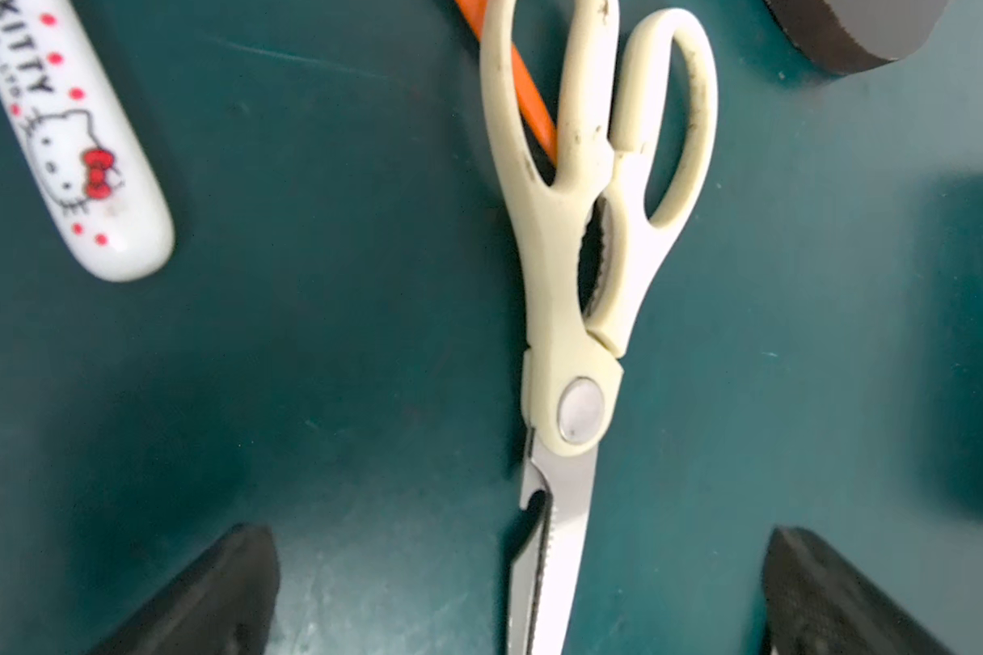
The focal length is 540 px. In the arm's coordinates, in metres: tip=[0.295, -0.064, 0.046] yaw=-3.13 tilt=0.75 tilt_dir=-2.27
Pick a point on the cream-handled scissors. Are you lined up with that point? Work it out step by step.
Cream-handled scissors: at (570, 380)
Where the gripper would land, going straight down: (441, 496)
Gap right in the picture: about 0.028 m
Gap up in the picture: about 0.025 m
Picture right, in the arm's axes = (cos(yaw), sin(yaw)) = (cos(-3.13), sin(-3.13)) = (-1.000, -0.012)
Picture up, in the arm's axes = (-sin(yaw), cos(yaw)) = (0.012, -1.000)
Move = gap right * picture right + gap up * picture up = 0.028 * (-1.000, -0.012) + 0.025 * (0.012, -1.000) = (-0.028, -0.025) m
Target = tip + move = (0.295, -0.064) + (-0.028, -0.025) = (0.267, -0.089) m
Distance to move = sqrt((-0.028)^2 + (-0.025)^2) = 0.038 m
Lined up (within 0.02 m)? 0.038 >= 0.02, so no
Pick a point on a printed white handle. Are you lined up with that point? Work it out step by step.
Printed white handle: at (64, 111)
Where the gripper would land, going straight down: (441, 496)
Gap right in the picture: about -0.069 m
Gap up in the picture: about 0.071 m
Picture right, in the arm's axes = (cos(yaw), sin(yaw)) = (cos(-3.13), sin(-3.13)) = (-1.000, -0.012)
Picture up, in the arm's axes = (-sin(yaw), cos(yaw)) = (0.012, -1.000)
Move = gap right * picture right + gap up * picture up = -0.069 * (-1.000, -0.012) + 0.071 * (0.012, -1.000) = (0.070, -0.070) m
Target = tip + move = (0.295, -0.064) + (0.070, -0.070) = (0.365, -0.134) m
Distance to move = sqrt(0.070^2 + (-0.070)^2) = 0.099 m
Lined up (within 0.02 m)? 0.099 >= 0.02, so no
